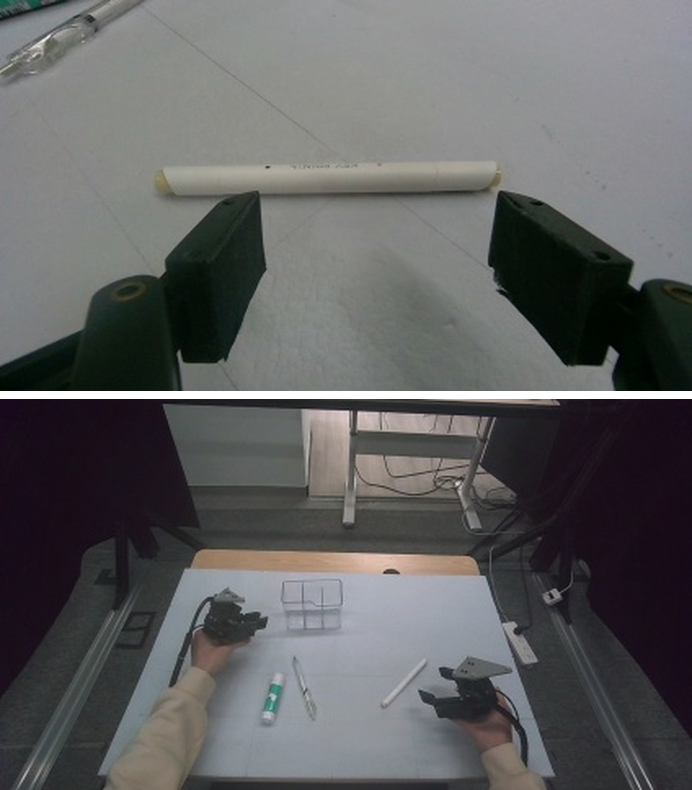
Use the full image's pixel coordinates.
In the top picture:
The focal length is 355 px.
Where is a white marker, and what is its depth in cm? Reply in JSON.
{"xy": [327, 176], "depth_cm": 15.1}
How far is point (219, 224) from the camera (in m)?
0.08
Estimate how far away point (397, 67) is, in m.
0.21
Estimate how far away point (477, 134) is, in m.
0.18
